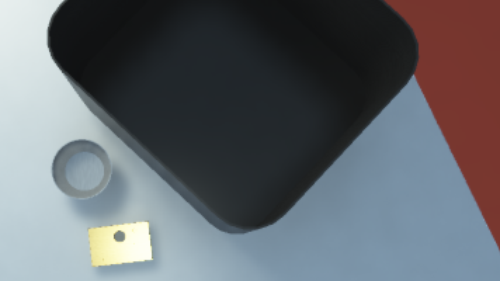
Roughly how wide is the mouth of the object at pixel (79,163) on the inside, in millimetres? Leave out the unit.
89
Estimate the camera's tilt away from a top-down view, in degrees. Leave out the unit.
9
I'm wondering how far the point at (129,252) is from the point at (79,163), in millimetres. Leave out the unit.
159
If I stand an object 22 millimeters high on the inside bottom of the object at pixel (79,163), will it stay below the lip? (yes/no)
yes
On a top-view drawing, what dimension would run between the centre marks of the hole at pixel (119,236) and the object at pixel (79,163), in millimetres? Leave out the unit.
116
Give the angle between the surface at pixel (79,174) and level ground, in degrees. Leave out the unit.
0
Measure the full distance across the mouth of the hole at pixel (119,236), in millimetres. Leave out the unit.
19
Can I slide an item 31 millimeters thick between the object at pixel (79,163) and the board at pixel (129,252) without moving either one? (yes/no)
yes
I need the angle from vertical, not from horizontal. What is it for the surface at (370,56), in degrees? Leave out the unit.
0
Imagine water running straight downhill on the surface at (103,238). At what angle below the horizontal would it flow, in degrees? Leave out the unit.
0
